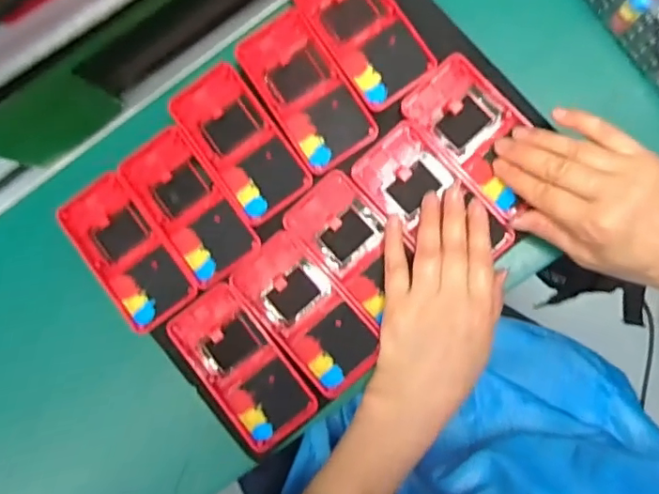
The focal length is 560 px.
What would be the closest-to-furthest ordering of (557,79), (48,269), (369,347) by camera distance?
(369,347), (557,79), (48,269)

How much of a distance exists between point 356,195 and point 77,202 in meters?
0.229

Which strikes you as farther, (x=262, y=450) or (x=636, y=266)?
(x=262, y=450)

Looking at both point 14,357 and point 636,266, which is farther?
point 14,357

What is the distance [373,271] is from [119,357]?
39.3 cm

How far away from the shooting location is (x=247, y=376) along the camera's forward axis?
0.437 metres

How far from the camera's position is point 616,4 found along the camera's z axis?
1.344 ft

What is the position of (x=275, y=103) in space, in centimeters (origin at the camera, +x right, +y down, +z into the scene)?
(-4.3, -11.4, 44.2)

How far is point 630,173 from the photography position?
362 mm

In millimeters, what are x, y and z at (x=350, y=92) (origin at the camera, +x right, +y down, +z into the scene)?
(16, -120, 430)

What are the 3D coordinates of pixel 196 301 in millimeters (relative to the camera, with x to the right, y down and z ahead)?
(-105, 44, 441)

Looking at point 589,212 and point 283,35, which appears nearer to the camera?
point 589,212

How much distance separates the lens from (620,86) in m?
0.447

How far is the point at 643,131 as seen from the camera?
43.8 cm

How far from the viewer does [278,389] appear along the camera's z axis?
0.432 metres

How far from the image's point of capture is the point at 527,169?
0.395 metres

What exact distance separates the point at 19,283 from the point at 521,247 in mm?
470

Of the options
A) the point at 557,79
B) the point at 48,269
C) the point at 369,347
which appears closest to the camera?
the point at 369,347

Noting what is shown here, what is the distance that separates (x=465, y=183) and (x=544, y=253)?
83mm

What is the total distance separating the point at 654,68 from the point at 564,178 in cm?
12.4

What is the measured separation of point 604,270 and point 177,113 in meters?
0.341

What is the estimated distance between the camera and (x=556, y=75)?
469 mm

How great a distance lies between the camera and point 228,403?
0.434 metres
